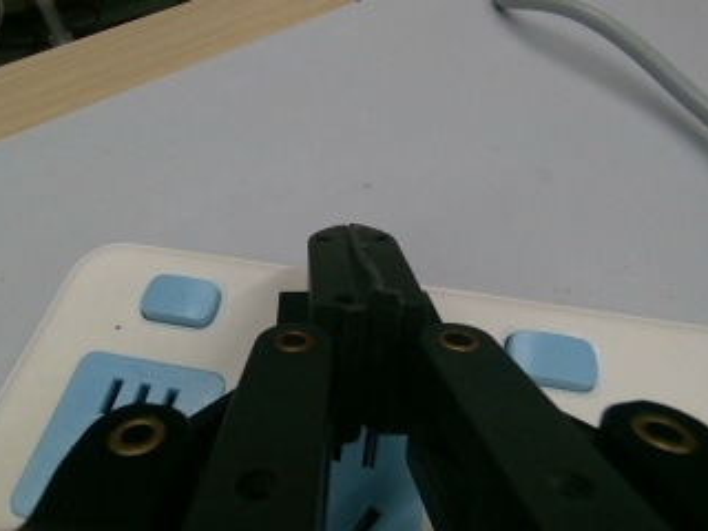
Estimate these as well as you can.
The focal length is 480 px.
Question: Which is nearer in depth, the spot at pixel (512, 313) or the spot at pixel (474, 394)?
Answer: the spot at pixel (474, 394)

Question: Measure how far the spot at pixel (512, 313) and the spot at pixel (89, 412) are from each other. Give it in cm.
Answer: 9.5 cm

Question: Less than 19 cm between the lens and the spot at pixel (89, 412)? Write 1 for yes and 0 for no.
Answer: 1

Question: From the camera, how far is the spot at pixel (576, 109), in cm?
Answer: 20.5 cm

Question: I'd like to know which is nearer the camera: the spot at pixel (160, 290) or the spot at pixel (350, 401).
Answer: the spot at pixel (350, 401)

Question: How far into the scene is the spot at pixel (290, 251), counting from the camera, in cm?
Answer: 15.9 cm

